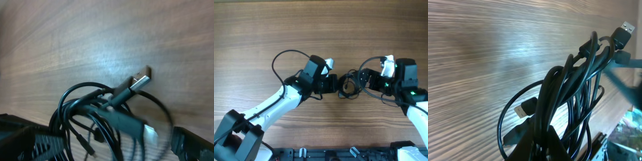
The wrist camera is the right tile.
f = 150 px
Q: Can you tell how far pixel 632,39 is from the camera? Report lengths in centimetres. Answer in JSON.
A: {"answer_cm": 58.5}
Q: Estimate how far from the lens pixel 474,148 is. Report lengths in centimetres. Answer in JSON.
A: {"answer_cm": 17.1}
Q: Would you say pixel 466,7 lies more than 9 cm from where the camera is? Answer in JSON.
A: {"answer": true}
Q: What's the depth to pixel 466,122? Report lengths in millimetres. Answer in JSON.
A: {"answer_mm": 161}
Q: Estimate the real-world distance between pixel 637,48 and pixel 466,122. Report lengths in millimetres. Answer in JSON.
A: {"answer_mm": 758}
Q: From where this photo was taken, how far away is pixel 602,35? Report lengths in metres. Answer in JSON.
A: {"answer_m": 0.377}
